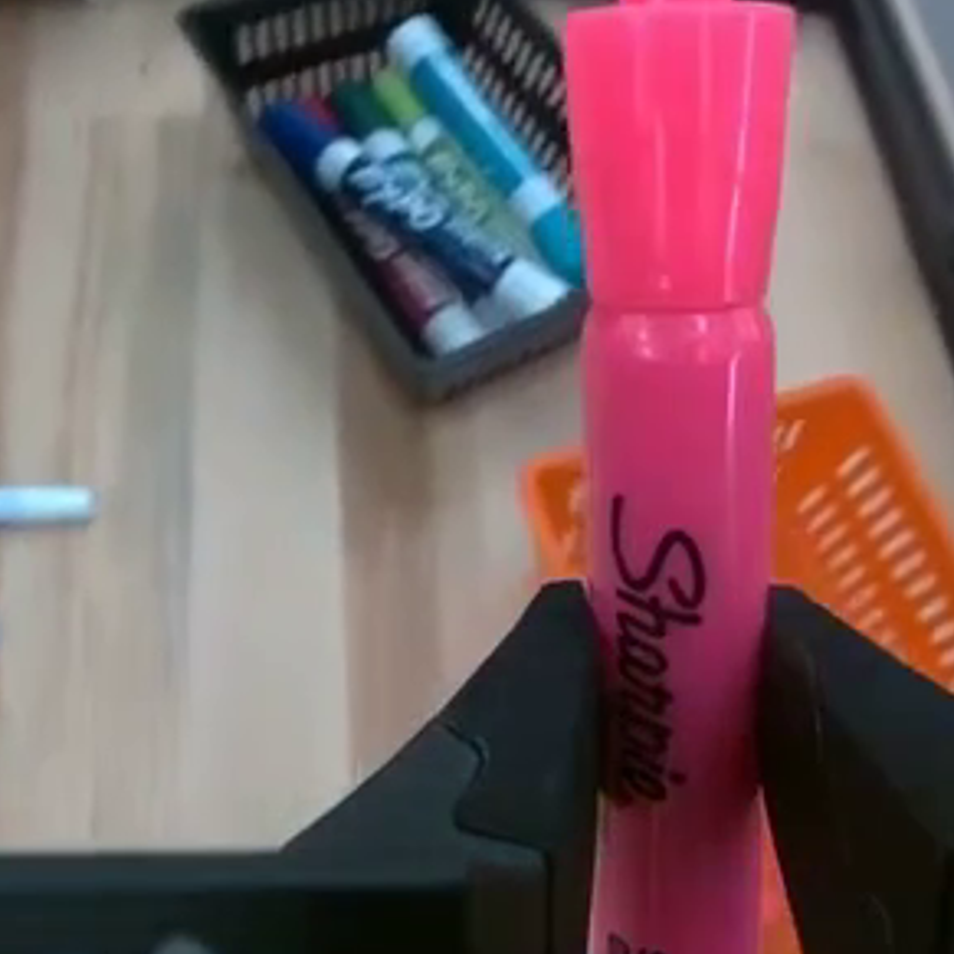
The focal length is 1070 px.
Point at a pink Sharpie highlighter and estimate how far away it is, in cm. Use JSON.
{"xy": [680, 57], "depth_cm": 8.3}
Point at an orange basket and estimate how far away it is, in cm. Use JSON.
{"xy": [870, 552], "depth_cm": 31.8}
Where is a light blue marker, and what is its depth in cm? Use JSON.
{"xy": [417, 44], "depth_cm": 37.7}
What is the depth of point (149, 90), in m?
0.386
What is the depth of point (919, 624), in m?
0.305
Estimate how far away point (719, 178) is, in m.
0.085
